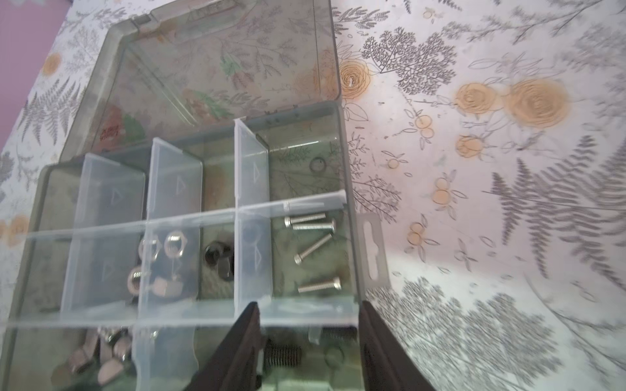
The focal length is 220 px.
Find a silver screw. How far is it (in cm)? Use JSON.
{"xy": [298, 257], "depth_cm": 18.7}
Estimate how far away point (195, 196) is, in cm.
21.2
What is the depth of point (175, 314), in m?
0.153
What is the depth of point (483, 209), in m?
0.164
